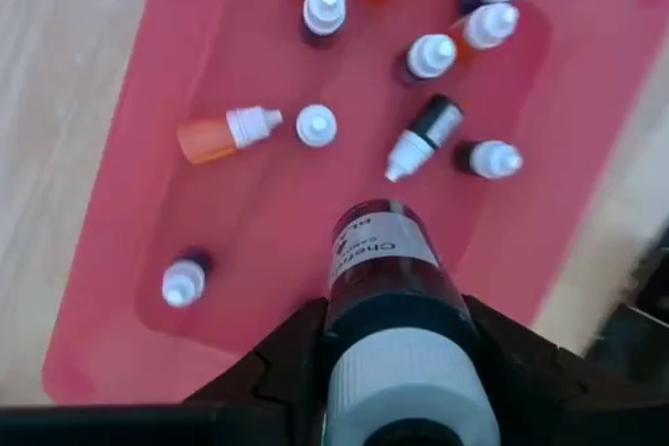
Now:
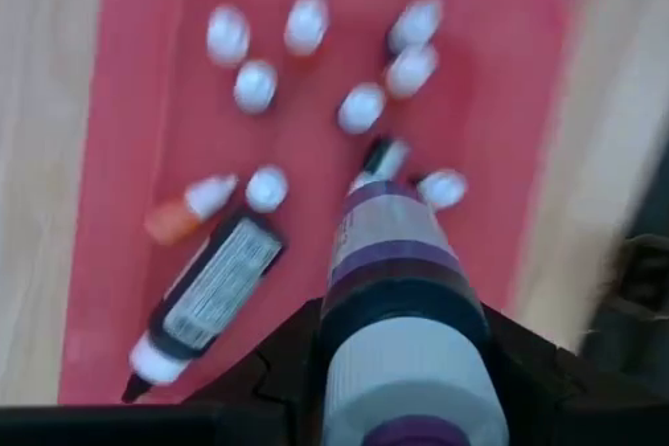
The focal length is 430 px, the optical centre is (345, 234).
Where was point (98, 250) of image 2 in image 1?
[120, 159]
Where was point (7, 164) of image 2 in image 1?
[35, 44]
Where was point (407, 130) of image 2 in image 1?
[465, 94]
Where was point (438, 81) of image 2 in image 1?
[510, 47]
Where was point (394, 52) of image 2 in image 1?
[470, 6]
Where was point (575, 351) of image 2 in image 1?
[581, 352]
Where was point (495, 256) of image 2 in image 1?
[525, 243]
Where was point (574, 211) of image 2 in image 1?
[612, 213]
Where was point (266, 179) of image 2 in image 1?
[314, 117]
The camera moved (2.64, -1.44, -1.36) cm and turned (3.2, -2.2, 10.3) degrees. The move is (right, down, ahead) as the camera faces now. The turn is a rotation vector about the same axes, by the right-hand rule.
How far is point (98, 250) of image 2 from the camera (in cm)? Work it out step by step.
Same point in image 1: (120, 159)
Lens distortion: small
Corrected for the turn = (120, 159) rotated by (-3.2, 2.2, -10.3) degrees = (134, 223)
Parallax in x = 134 - 98 = 36 px
Pixels from centre = 134 - 345 = -211 px
Depth = (focal length * move right - pixels from centre * move ahead) / parallax = (430 * 2.64 - (-211) * (-1.36)) / 36 = (1135.2 - 286.96) / 36 = 848.24 / 36 = 23.6 cm
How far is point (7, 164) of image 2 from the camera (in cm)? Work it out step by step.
Same point in image 1: (35, 44)
Lens distortion: small
Corrected for the turn = (35, 44) rotated by (-3.2, 2.2, -10.3) degrees = (40, 130)
Parallax in y = 130 - 164 = -34 px
Pixels from centre = 130 - 234 = -104 px
Depth = (focal length * move down - pixels from centre * move ahead) / parallax = (430 * (-1.44) - (-104) * (-1.36)) / (-34) = (-619.2 - 141.44) / (-34) = -760.64 / (-34) = 22.4 cm
